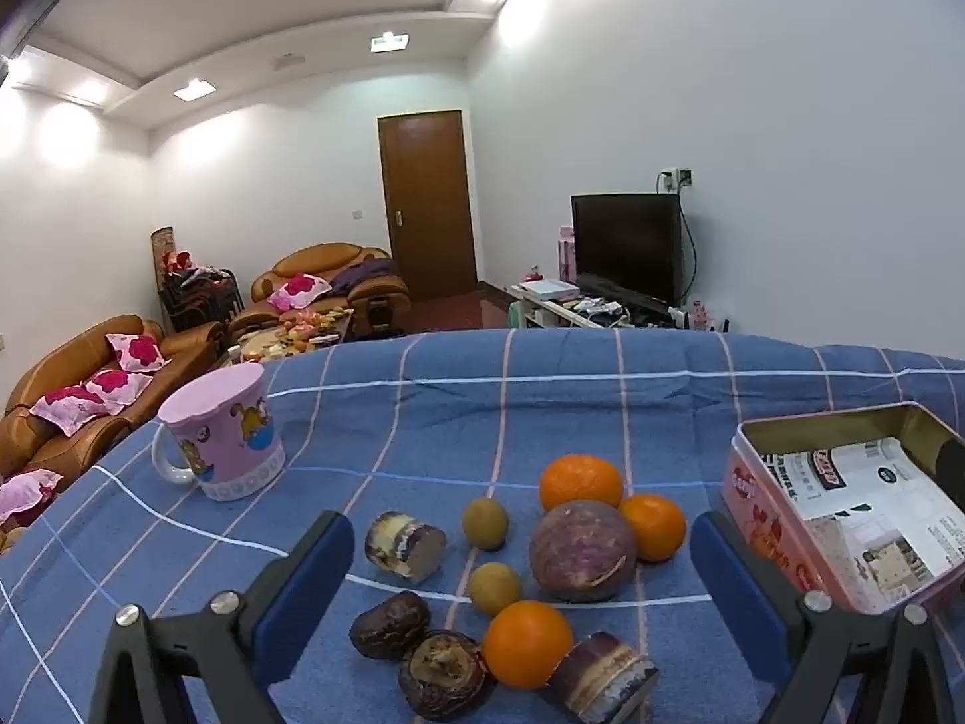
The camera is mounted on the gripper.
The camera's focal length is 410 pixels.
From the camera's viewpoint, would 'go left of the kiwi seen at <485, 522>' be a good hint for finding the pink cartoon mug? yes
Comparing closeness to the camera, which of these claims is accurate: the television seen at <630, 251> is nearer or the pink cartoon mug is nearer? the pink cartoon mug is nearer
With only the camera's flash as light, would the purple round fruit seen at <582, 552> receive more flash light than the television? yes
Which side edge of the frame is the television farthest from: left or right? left
To move the television farther from the frame's centre, would a left or right pan of the camera help? left
Which would survive longer if the image were gradually cropped from the right: the kiwi or the pink cartoon mug? the pink cartoon mug
